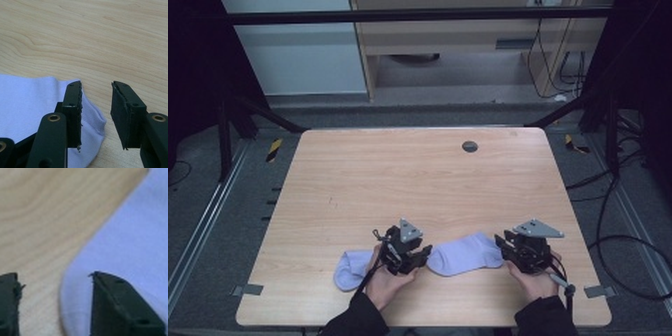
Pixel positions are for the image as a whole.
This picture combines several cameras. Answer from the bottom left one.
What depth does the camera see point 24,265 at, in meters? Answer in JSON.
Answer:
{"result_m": 0.152}
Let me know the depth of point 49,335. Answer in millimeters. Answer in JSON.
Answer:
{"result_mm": 133}
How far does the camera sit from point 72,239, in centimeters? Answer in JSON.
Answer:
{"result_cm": 16.6}
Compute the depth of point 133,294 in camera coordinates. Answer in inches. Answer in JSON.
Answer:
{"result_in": 3.6}
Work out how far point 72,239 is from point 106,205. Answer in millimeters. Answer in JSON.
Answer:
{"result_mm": 32}
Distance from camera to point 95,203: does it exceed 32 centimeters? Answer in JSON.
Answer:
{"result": false}
